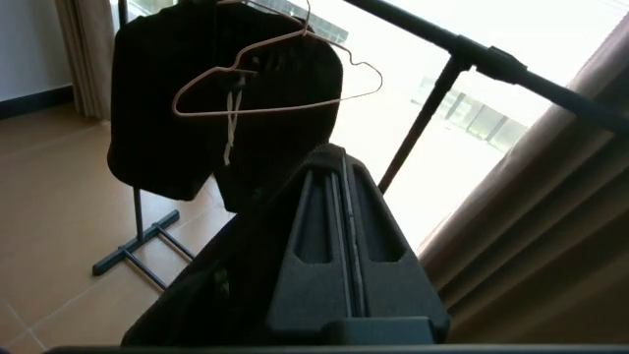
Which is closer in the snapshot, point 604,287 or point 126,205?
point 604,287

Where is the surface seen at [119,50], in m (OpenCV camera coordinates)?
(-0.345, -0.232, 0.572)

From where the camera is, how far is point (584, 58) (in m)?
0.69

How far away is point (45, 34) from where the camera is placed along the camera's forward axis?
1.55 meters

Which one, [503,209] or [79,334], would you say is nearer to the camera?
[503,209]

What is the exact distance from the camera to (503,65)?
398mm

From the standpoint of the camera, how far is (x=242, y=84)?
2.112ft

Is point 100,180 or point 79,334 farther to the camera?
point 100,180

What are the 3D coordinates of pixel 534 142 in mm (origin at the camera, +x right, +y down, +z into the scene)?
(476, -79, 673)

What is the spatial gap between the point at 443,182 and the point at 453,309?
42.4cm

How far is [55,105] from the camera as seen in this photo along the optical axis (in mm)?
1766

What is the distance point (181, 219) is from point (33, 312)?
605 millimetres

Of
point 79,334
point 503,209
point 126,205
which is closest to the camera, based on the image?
point 503,209

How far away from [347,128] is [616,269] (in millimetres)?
895

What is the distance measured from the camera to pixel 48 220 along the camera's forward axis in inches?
52.93

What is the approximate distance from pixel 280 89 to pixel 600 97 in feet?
1.99

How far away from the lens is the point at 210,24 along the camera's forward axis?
0.56m

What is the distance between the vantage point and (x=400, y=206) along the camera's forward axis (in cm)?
130.5

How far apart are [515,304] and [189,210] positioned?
4.487 ft

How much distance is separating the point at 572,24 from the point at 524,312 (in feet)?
2.38

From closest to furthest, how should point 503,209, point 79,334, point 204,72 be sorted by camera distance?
point 204,72 < point 503,209 < point 79,334

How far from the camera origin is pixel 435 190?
1180mm

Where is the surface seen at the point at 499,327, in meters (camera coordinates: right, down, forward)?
(0.554, 0.436, 0.927)
